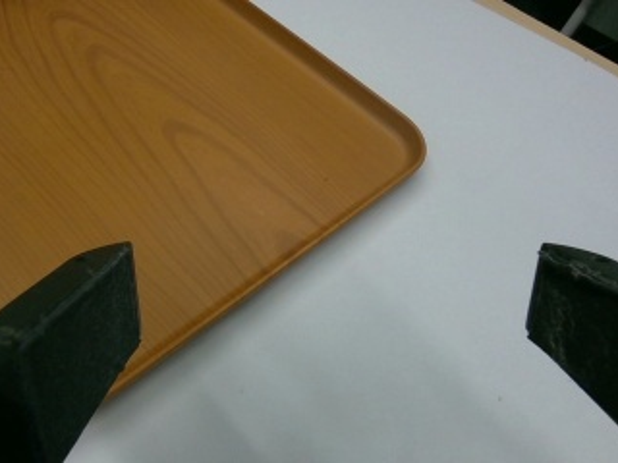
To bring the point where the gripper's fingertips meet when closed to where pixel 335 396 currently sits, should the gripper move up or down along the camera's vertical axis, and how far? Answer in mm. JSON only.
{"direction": "down", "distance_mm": 63}

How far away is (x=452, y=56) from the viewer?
0.355 meters

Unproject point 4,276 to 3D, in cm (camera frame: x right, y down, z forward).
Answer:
(-13.0, 1.9, 17.4)

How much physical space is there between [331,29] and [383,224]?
7.79 inches

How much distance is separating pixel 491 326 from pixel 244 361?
0.123 m

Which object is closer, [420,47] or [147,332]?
[147,332]

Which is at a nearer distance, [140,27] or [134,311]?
[134,311]

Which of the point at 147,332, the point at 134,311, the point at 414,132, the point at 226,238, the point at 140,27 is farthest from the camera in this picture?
the point at 140,27

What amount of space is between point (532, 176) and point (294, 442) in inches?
9.03

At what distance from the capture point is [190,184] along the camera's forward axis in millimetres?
221

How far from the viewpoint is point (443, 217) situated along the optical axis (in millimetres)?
247

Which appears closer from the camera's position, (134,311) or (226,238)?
(134,311)

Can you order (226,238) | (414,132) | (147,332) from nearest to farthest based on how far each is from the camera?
(147,332) → (226,238) → (414,132)

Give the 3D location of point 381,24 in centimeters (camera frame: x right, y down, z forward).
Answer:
(6.3, -18.1, 36.6)

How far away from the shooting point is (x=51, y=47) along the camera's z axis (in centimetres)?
26.4

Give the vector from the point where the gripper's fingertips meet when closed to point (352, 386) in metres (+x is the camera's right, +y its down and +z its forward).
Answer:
(0.013, 0.060, 0.067)

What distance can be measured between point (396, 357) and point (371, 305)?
0.027 metres

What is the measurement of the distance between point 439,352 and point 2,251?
202 mm

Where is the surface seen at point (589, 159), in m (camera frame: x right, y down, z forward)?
(0.202, -0.052, 0.306)

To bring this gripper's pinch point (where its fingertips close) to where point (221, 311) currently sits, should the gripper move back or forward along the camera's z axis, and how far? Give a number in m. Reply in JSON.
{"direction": "forward", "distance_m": 0.065}

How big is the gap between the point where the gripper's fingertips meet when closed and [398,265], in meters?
0.117

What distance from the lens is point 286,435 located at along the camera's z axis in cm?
16.4

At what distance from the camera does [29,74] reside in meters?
0.246

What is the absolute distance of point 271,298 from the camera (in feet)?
0.645

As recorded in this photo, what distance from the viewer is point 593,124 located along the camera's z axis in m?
0.333

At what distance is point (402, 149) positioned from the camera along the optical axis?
10.59 inches

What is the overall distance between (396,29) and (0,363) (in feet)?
1.261
